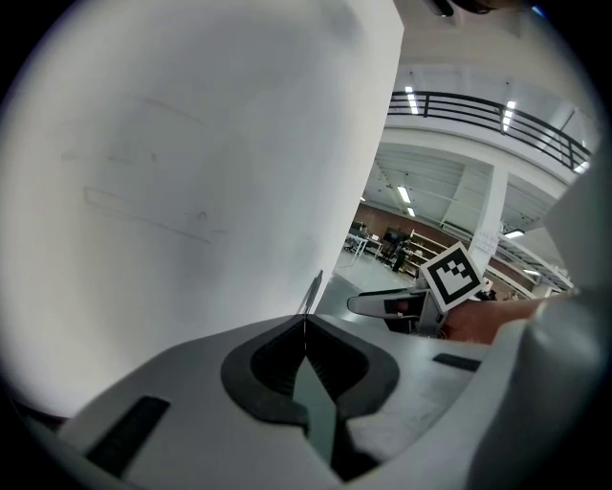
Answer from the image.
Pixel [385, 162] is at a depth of 284.4 cm.
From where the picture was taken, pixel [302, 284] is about 40.5 cm away.
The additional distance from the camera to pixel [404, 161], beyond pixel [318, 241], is 205.8 cm.
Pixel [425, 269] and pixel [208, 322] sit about 38.1 cm from each other.
